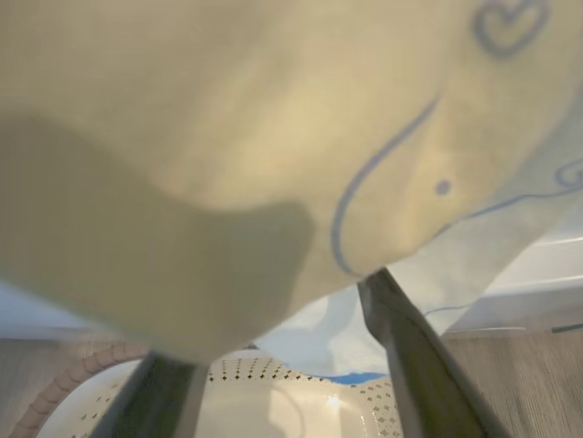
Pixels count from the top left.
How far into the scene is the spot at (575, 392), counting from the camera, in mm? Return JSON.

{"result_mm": 371}

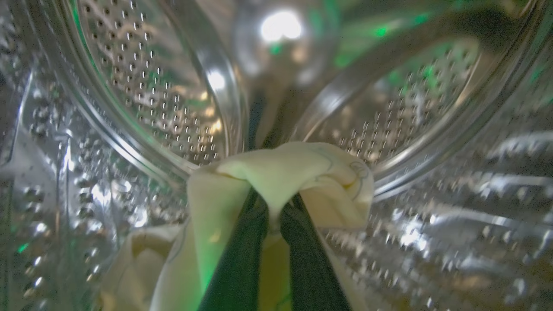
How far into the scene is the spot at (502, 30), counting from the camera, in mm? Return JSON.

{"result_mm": 177}

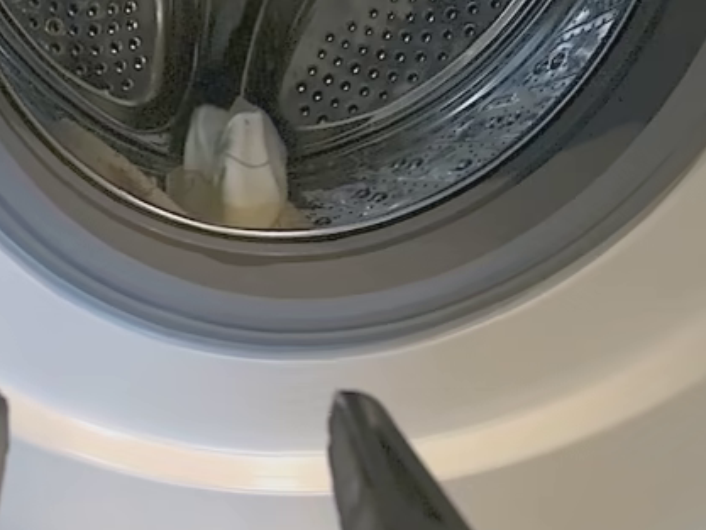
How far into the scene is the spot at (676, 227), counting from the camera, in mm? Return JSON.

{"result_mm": 378}

